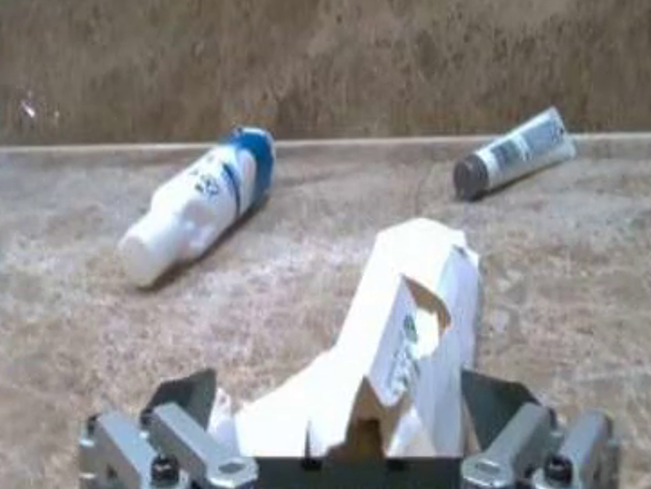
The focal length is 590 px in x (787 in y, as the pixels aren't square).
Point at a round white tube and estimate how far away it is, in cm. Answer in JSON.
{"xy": [197, 202], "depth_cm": 35.8}
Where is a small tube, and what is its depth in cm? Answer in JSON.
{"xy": [513, 152], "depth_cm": 41.2}
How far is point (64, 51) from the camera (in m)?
0.588
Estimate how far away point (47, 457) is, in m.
0.228
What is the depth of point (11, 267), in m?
0.382
